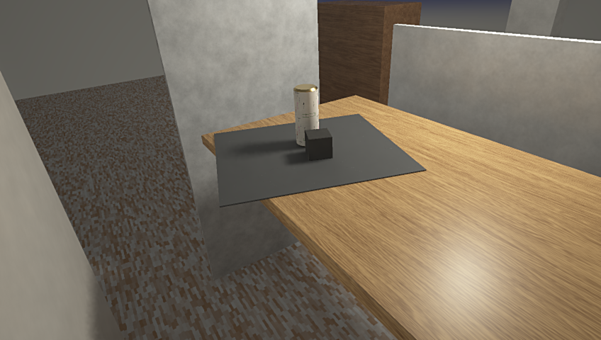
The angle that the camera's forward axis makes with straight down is 61°.
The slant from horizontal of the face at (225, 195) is 0°.
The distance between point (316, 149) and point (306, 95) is 116 mm.
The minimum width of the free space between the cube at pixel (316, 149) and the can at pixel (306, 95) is 13 mm.
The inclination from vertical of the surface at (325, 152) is 0°.
